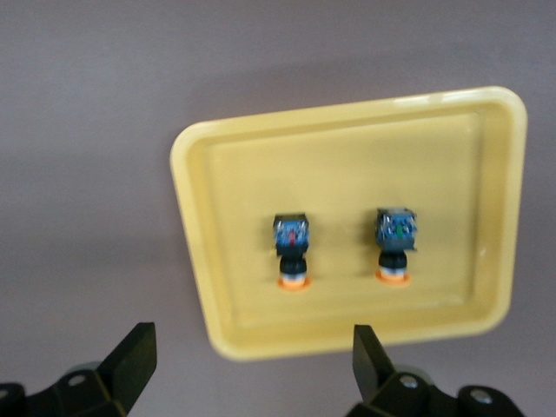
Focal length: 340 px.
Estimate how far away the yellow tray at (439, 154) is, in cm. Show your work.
Real size ~ 33.4 cm
Edges: (188, 245), (519, 205)
Size in pixels = sqrt((519 - 188)**2 + (245 - 205)**2) = 333 px
Depth = focal length * real size / size in pixels = 340 * 33.4 / 333 = 34.1 cm
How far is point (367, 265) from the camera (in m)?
0.379
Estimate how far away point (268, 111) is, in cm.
32.7
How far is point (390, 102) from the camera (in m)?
0.303
